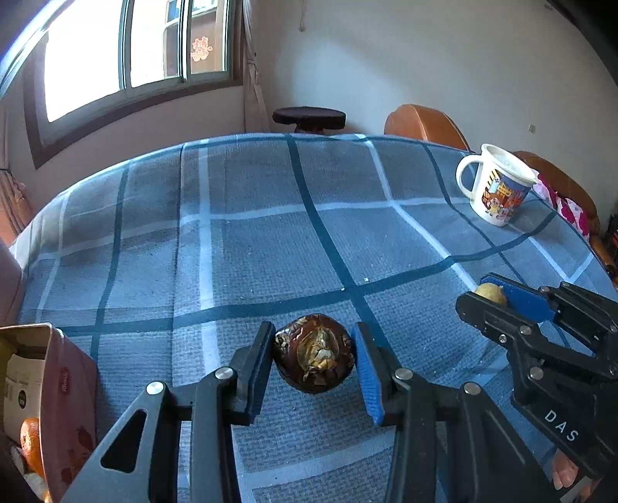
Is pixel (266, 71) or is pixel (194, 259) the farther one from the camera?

pixel (266, 71)

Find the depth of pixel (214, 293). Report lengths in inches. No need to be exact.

6

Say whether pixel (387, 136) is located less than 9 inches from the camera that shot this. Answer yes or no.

No

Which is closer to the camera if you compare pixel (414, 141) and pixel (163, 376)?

pixel (163, 376)

